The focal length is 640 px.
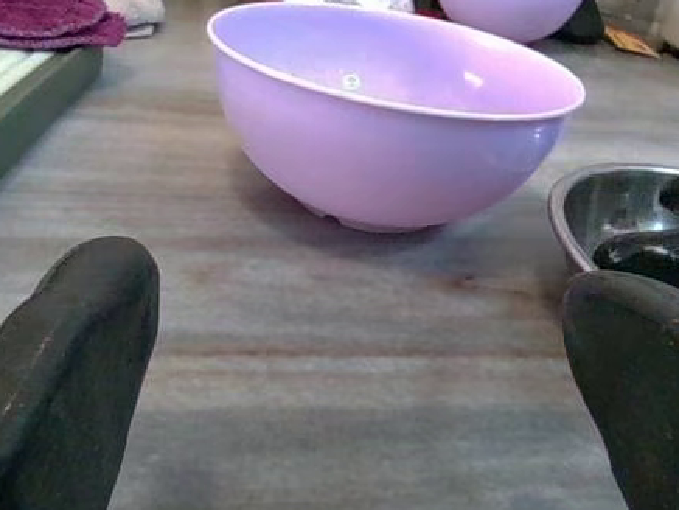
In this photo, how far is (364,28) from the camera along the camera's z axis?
0.950ft

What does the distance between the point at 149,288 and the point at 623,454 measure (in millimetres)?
71

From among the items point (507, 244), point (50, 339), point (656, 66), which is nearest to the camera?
point (50, 339)

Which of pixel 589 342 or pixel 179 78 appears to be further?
pixel 179 78

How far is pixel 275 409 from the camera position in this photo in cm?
16.4

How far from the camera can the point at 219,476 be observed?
14.5 cm

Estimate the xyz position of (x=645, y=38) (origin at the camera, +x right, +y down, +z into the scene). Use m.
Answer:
(0.319, -0.226, 0.654)

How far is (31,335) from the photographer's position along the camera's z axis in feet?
0.22

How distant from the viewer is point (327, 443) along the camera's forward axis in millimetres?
158

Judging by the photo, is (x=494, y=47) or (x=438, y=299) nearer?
(x=438, y=299)

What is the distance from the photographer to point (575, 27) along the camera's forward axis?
60.5cm

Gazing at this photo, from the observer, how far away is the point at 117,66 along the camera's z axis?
0.36 meters

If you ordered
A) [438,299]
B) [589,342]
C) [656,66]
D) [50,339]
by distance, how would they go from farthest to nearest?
[656,66]
[438,299]
[589,342]
[50,339]

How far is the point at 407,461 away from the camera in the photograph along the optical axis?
15.7cm

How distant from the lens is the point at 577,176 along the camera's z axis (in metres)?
0.24

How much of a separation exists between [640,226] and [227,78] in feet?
0.56

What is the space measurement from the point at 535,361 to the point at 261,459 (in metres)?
0.09

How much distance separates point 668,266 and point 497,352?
58 mm

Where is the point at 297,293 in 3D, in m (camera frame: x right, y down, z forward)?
(-0.014, 0.012, 0.206)

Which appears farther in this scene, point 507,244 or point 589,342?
point 507,244

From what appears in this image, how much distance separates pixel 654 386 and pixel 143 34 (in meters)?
0.42

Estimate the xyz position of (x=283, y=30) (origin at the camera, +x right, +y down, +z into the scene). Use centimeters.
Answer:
(-2.4, -9.8, 27.2)

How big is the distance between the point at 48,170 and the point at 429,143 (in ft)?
0.51
